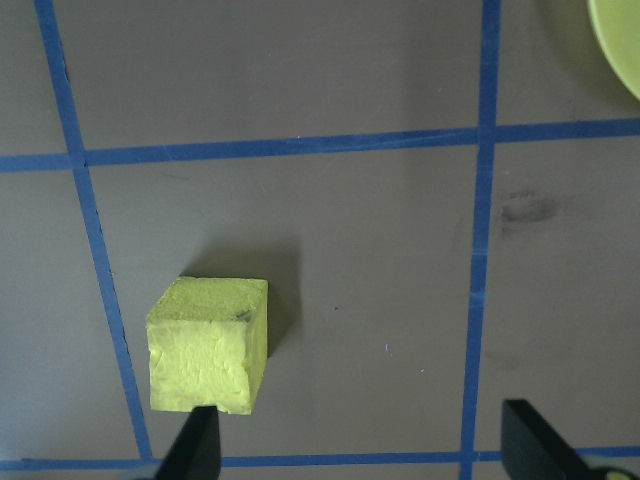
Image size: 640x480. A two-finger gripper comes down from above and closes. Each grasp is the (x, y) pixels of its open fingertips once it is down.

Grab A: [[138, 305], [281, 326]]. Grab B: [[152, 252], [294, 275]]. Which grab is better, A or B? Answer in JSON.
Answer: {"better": "A", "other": "misses"}

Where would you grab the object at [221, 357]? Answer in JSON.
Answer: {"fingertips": [[146, 334], [279, 342]]}

